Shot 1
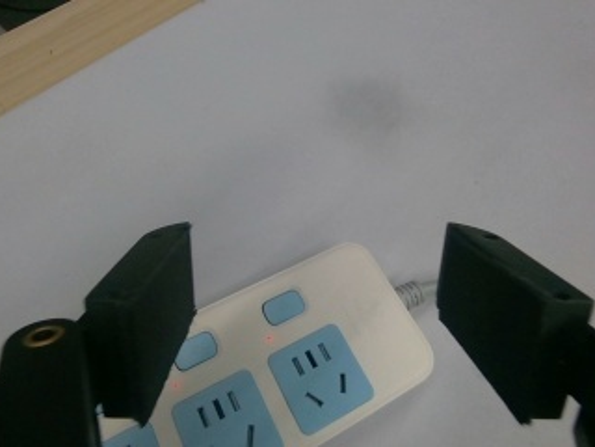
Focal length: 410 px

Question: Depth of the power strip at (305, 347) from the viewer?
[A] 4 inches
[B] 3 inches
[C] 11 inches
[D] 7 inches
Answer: D

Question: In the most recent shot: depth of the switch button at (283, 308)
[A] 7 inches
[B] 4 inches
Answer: A

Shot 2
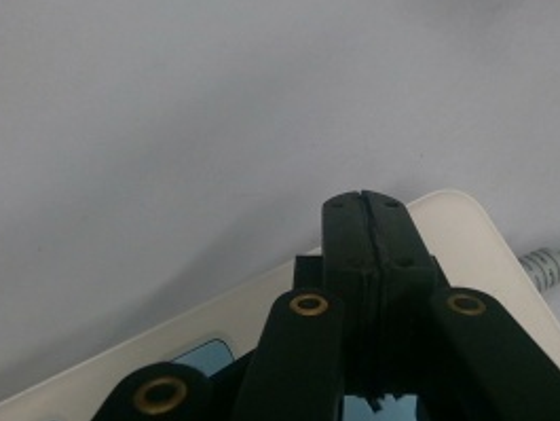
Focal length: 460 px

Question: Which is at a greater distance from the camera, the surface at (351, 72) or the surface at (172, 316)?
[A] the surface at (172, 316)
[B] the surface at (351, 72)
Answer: B

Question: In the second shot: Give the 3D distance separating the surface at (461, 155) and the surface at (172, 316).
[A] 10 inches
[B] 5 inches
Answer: B

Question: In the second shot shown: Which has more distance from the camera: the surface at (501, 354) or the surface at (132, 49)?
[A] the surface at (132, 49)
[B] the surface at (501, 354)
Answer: A

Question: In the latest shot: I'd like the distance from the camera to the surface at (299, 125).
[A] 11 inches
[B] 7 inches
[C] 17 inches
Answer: B

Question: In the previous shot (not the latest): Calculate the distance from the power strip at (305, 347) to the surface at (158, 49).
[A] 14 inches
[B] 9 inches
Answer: B

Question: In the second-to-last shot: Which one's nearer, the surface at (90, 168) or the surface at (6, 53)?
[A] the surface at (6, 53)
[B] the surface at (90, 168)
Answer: B

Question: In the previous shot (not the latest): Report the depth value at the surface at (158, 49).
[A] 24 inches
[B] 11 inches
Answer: B

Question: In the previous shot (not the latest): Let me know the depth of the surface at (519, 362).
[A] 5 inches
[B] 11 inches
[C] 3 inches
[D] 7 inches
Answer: C

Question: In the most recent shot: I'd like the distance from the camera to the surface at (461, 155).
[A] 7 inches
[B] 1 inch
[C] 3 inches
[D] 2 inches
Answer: A

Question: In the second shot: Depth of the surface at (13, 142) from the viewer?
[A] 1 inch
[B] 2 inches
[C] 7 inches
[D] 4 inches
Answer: C

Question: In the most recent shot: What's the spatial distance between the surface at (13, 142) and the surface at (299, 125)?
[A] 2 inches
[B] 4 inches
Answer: B

